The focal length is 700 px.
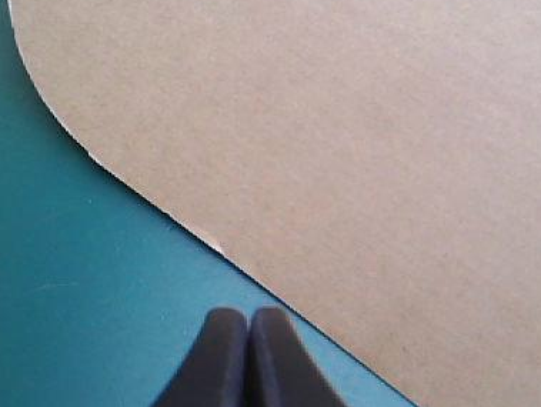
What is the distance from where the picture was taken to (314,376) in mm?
97

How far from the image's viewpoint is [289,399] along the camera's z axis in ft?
0.295

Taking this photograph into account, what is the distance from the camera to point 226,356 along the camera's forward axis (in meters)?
0.100

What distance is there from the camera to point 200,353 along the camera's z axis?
101mm
